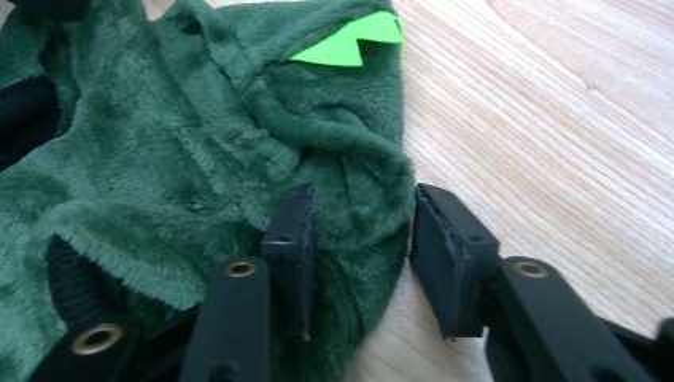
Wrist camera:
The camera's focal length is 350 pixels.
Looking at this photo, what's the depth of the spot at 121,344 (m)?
roughly 0.054 m

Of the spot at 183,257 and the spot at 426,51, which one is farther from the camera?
the spot at 426,51

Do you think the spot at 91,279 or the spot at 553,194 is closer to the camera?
the spot at 91,279

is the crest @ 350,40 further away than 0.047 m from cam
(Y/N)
Y

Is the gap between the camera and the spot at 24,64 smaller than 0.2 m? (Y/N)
Y

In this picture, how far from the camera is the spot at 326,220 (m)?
roughly 0.093 m

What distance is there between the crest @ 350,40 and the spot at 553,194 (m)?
roughly 0.083 m

